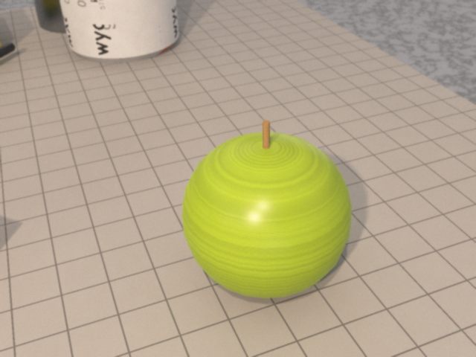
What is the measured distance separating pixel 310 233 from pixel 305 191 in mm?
14

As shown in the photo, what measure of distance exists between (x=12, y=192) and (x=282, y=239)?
0.164m

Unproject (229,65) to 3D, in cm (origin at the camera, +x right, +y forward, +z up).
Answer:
(-0.6, 40.5, 8.5)

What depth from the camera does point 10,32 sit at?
0.479 meters

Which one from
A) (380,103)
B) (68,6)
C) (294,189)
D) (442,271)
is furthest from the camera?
(68,6)

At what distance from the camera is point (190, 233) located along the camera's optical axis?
194 millimetres

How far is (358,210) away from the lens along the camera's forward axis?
0.842 feet

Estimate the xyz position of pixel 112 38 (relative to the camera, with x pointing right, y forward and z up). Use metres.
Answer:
(-0.092, 0.397, 0.103)

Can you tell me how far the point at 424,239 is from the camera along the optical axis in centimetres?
23.9

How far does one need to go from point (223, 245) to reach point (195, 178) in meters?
0.029

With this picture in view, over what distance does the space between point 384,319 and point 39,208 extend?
168mm

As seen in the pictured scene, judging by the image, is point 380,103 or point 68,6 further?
point 68,6

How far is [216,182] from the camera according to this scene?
0.186m

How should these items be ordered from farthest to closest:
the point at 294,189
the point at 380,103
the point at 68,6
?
the point at 68,6 → the point at 380,103 → the point at 294,189

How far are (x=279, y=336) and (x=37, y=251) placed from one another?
114mm

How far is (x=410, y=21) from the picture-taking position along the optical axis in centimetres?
278.6

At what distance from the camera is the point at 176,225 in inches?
9.90

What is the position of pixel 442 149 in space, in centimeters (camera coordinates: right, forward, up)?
(11.3, 30.0, 1.6)

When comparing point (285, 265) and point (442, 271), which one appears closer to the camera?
point (285, 265)

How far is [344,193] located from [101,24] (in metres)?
0.266

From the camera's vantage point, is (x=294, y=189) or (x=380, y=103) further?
(x=380, y=103)

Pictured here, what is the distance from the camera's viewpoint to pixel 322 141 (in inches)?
12.20

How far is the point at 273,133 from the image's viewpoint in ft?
0.668
